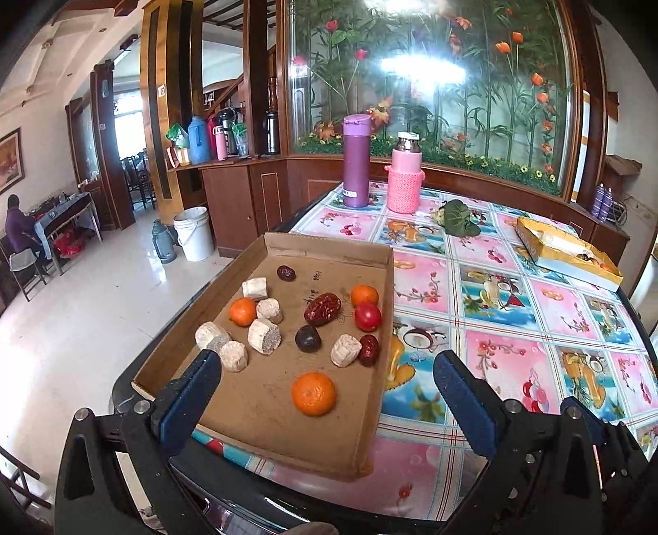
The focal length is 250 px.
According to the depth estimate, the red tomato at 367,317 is 10.2 inches from the camera.
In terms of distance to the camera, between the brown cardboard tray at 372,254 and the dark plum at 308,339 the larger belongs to the brown cardboard tray.
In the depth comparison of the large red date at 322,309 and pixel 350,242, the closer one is the large red date at 322,309.
